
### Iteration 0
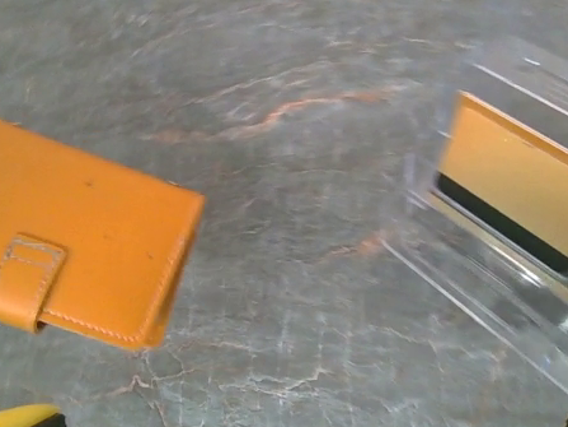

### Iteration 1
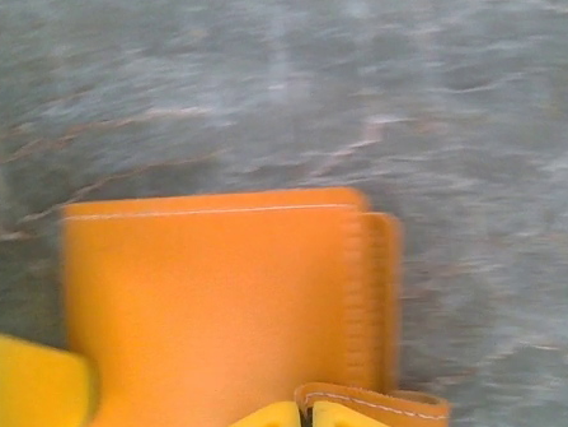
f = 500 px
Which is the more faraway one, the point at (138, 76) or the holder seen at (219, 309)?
the point at (138, 76)
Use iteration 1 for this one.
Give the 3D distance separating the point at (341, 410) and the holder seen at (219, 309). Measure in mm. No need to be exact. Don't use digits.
thirty-seven millimetres
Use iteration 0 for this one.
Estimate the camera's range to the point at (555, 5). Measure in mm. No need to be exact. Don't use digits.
two hundred ninety-eight millimetres
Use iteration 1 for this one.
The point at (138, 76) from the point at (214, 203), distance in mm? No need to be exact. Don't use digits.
forty-four millimetres
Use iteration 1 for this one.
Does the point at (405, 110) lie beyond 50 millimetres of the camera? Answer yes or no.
yes
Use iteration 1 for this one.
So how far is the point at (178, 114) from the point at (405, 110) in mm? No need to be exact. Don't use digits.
fifty-six millimetres
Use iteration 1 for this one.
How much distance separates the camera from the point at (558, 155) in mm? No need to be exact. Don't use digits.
one hundred nine millimetres
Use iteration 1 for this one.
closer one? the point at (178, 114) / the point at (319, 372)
the point at (319, 372)
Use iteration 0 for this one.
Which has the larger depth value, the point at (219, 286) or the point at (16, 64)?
the point at (16, 64)
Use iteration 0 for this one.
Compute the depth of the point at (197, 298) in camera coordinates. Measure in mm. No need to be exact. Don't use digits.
two hundred eighty-nine millimetres
